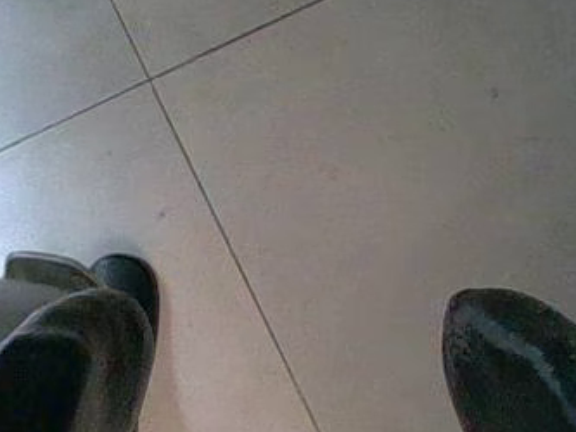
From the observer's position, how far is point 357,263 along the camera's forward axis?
0.63m

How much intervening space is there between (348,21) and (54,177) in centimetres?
28.9

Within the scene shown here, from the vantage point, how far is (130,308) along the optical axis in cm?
9.8

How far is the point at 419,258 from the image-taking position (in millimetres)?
632

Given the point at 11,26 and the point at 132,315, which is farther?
the point at 11,26

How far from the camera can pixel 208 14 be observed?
611 mm

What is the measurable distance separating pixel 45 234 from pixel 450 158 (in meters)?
0.36

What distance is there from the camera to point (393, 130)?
628 mm

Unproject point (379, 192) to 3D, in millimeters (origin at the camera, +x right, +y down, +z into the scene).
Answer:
(81, -20, 628)

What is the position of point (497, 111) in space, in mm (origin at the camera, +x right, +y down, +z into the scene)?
(185, -92, 636)

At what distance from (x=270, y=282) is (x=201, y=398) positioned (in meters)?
0.12

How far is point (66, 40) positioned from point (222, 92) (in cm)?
13.9

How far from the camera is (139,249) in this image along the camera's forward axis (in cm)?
61.2

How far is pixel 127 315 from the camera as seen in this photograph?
0.10 meters

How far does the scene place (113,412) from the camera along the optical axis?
0.09 meters

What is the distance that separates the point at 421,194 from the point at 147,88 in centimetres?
25.7

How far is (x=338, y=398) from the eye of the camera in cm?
63.0

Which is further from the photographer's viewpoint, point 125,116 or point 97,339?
point 125,116

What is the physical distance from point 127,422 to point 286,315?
53.1 centimetres

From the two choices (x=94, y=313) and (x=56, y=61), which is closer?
(x=94, y=313)

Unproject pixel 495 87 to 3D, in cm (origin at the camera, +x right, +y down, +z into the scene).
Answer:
(18.3, -11.3, 63.5)
